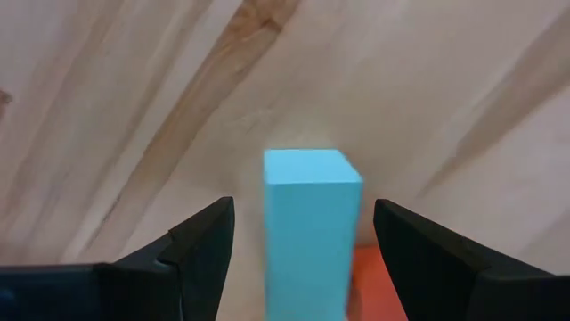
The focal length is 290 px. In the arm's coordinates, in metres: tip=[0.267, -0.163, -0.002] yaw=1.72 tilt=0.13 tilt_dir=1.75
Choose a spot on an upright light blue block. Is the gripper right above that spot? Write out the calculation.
Upright light blue block: at (311, 226)
Going straight down, the gripper lands at: (313, 213)
Error right in the picture ≈ -0.005 m
Error up in the picture ≈ 0.007 m (measured parallel to the ground, though from here the point appears below the landing spot)
Picture right, in the arm's axes = (cos(yaw), sin(yaw)) = (cos(1.72), sin(1.72)) = (-0.149, 0.989)
Picture up, in the arm's axes = (-sin(yaw), cos(yaw)) = (-0.989, -0.149)
Move = error right · picture right + error up · picture up = -0.005 · (-0.149, 0.989) + 0.007 · (-0.989, -0.149) = (-0.006, -0.006) m
Goal = tip + move = (0.267, -0.163) + (-0.006, -0.006) = (0.261, -0.169) m
Length of the move = √((-0.006)² + (-0.006)²) = 0.008 m
Lined up (within 0.02 m)? 0.008 < 0.02, so yes
